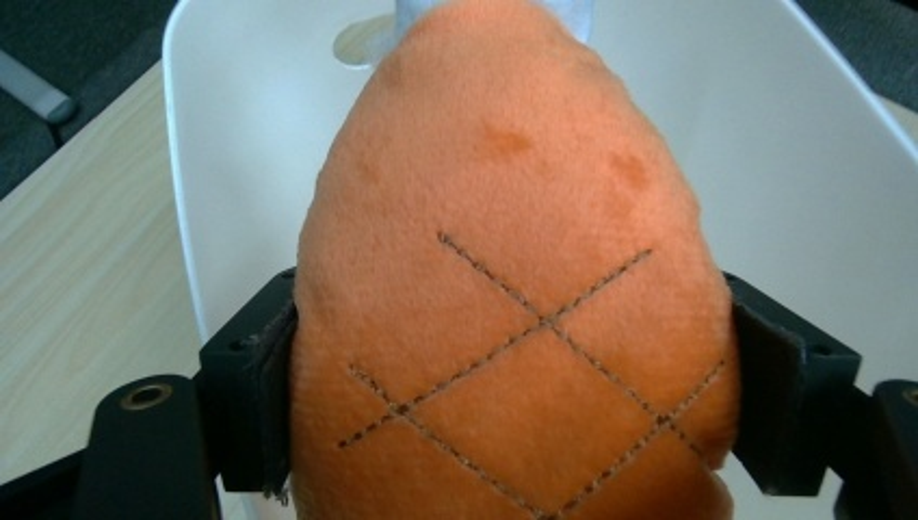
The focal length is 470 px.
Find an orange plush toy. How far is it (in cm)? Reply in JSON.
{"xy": [509, 302], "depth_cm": 6.5}
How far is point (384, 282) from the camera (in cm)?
6.6
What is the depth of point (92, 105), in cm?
114.5
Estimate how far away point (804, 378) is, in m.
0.065
